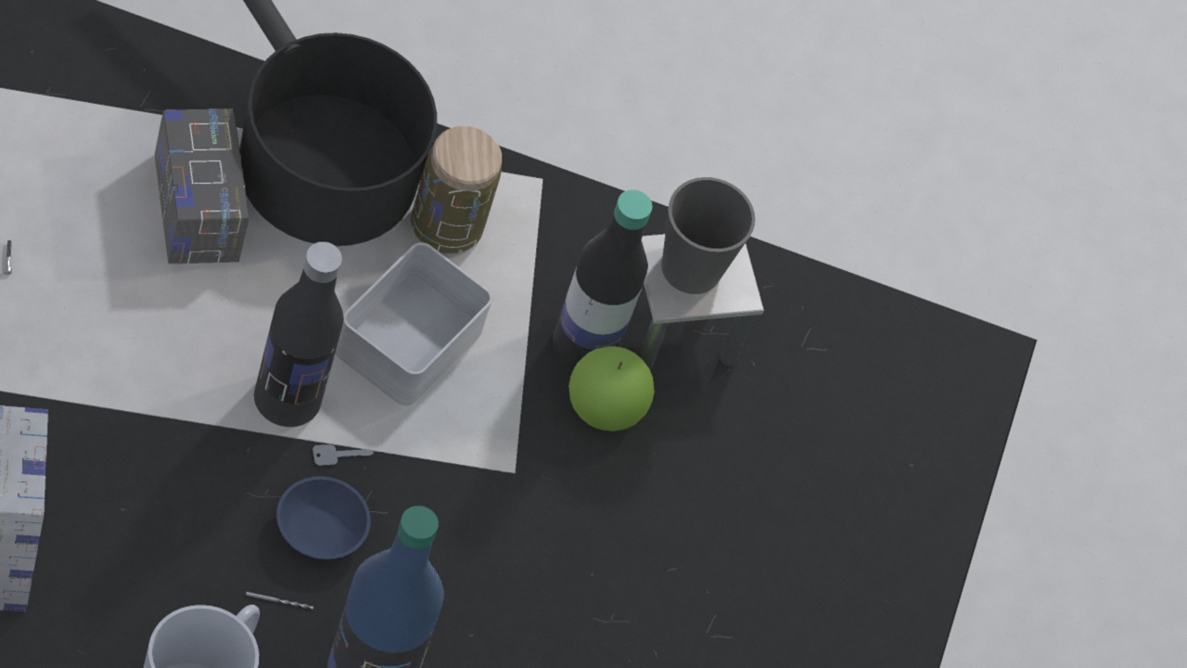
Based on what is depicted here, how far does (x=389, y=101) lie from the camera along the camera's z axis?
4.372 m

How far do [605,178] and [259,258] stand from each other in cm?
114.1

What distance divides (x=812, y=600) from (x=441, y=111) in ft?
4.340

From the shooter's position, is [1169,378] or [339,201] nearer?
[339,201]

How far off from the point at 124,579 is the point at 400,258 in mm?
392

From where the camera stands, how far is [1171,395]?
537.3 centimetres

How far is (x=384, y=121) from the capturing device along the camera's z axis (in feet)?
14.403

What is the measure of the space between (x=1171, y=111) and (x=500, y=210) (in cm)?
144.0

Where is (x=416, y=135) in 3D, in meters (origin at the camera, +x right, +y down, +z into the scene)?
(-0.160, -0.180, 4.354)

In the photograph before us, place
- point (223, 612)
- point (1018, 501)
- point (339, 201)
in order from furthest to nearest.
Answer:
1. point (1018, 501)
2. point (339, 201)
3. point (223, 612)

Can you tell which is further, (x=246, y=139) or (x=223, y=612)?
(x=246, y=139)

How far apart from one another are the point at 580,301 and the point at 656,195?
1183 mm

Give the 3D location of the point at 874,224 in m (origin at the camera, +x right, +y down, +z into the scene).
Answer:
(0.318, -0.123, 5.420)

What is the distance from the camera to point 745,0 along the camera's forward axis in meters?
5.553

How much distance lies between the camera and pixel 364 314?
14.003ft

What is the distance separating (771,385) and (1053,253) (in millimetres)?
1187

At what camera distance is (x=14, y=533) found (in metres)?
3.948

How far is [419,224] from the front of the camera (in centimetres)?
431.3

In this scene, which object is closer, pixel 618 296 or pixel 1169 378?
pixel 618 296

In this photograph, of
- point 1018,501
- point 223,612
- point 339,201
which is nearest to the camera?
point 223,612

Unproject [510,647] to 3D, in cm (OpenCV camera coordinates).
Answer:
(-7.1, 26.9, 413.2)

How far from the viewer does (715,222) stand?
4241mm

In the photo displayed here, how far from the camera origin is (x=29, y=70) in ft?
14.278
